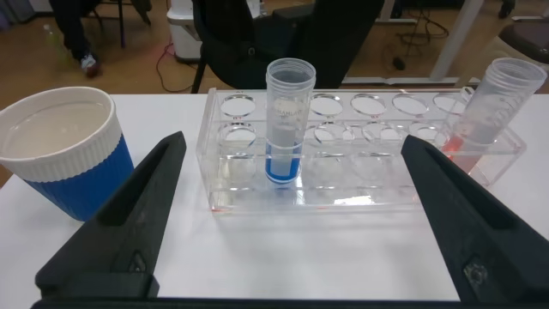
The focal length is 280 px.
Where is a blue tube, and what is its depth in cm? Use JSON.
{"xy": [287, 120], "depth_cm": 17.6}
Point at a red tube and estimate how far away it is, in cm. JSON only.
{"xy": [497, 108], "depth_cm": 18.0}
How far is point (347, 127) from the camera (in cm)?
22.4
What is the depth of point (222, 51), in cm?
85.8
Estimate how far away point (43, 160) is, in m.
0.16
